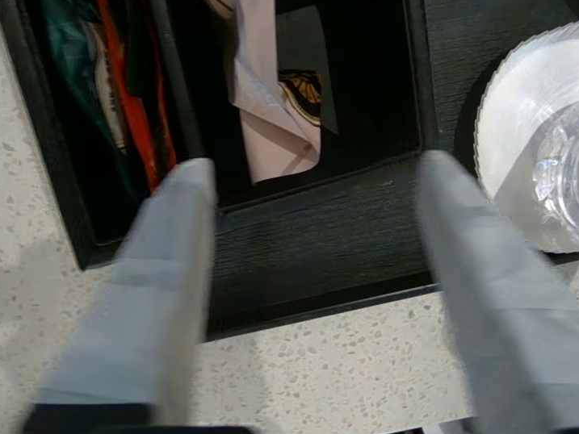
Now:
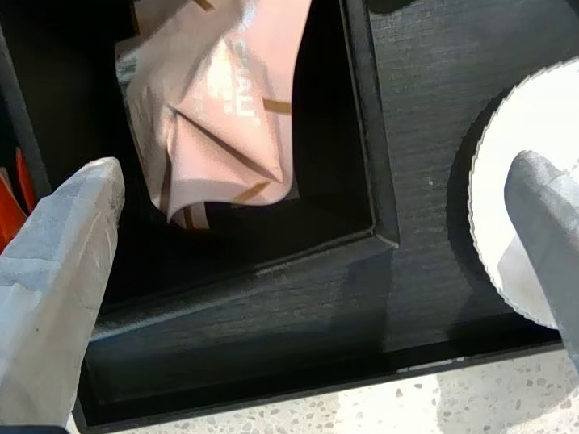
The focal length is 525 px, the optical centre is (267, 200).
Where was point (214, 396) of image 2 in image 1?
[260, 317]
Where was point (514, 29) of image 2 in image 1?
[510, 3]
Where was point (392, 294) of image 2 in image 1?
[409, 225]
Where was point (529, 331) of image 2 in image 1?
hidden
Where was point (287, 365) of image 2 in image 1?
[320, 289]
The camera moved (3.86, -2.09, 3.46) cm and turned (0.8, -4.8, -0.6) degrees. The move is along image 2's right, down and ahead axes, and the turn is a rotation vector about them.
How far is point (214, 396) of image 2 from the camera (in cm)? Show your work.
Same point in image 1: (260, 317)
Lens distortion: small
With the camera's turn undone = (260, 317) rotated by (-0.8, 4.8, 0.6) degrees = (303, 325)
Parallax in x = 303 − 214 = 89 px
Pixels from centre = 303 − 267 = 36 px
Depth = (focal length × move right − pixels from centre × move ahead) ÷ parallax = (525 × 3.86 − 36 × 3.46) ÷ 89 = (2026.5 − 124.56) ÷ 89 = 1901.94 ÷ 89 = 21.4 cm
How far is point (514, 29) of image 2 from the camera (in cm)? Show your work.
Same point in image 1: (510, 3)
Lens distortion: small
With the camera's turn undone = (510, 3) rotated by (-0.8, 4.8, 0.6) degrees = (566, 6)
Parallax in x = 566 − 514 = 52 px
Pixels from centre = 566 − 267 = 299 px
Depth = (focal length × move right − pixels from centre × move ahead) ÷ parallax = (525 × 3.86 − 299 × 3.46) ÷ 52 = (2026.5 − 1034.54) ÷ 52 = 991.96 ÷ 52 = 19.1 cm
